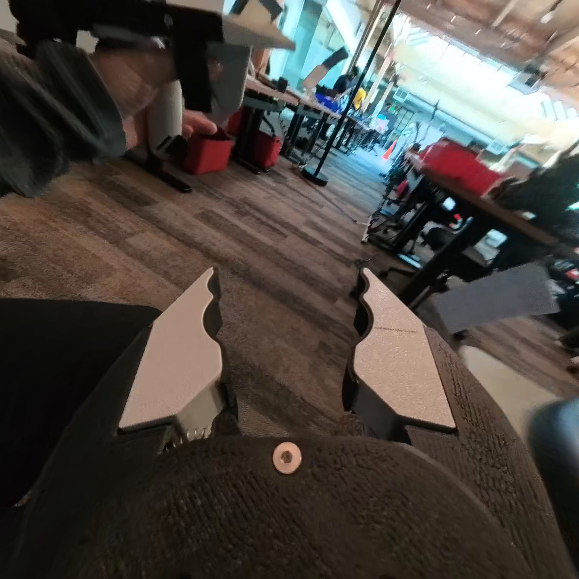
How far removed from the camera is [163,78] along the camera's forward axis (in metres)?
0.199

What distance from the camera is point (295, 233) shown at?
72.45 inches

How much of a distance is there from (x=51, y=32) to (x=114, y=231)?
1162 millimetres

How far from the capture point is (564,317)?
9.542ft

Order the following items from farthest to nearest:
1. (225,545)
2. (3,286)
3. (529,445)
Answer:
1. (3,286)
2. (529,445)
3. (225,545)

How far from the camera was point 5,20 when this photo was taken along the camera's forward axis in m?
2.733

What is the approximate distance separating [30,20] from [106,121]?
5.9cm

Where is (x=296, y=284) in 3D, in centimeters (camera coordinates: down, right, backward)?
(-2.8, 4.0, -138.2)

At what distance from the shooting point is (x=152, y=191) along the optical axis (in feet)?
4.877

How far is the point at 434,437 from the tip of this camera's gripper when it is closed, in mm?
113

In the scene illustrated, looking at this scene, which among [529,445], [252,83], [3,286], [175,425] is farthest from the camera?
[252,83]

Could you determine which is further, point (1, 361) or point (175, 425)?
point (1, 361)

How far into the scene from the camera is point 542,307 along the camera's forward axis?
1130 mm

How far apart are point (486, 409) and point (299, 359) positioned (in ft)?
3.238

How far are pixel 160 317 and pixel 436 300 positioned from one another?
54.83 inches

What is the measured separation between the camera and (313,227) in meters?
2.073

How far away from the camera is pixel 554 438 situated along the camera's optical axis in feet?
0.504

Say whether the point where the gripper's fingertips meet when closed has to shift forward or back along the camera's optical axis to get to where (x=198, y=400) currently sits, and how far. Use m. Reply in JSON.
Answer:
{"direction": "back", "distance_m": 0.088}

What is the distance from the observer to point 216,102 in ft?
0.733

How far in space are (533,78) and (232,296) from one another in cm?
740.5

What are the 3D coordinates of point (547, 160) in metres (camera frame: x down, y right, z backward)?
(-2.507, 5.029, -4.735)

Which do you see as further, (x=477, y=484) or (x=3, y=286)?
(x=3, y=286)

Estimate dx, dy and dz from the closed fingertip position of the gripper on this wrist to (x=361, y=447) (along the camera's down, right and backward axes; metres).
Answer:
(0.047, 0.016, 0.102)

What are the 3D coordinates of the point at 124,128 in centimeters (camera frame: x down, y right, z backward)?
(-14.3, -14.6, -21.6)

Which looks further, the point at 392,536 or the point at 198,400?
the point at 198,400

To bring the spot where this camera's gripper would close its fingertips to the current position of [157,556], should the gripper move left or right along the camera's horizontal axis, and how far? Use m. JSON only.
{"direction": "left", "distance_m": 0.021}

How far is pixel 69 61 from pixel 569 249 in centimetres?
154.8
